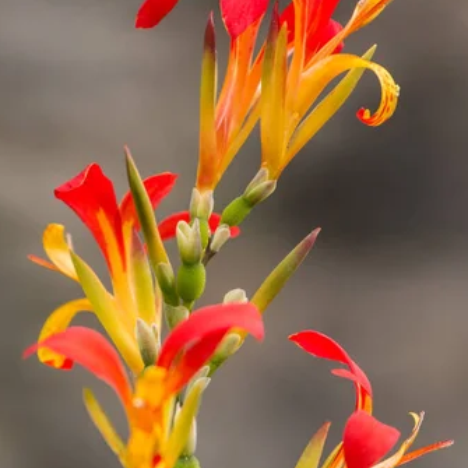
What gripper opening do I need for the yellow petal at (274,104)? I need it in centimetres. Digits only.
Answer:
0.5
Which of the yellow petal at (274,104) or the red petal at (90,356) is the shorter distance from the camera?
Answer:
red petal
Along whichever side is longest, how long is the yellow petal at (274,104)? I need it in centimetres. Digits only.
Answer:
3.2
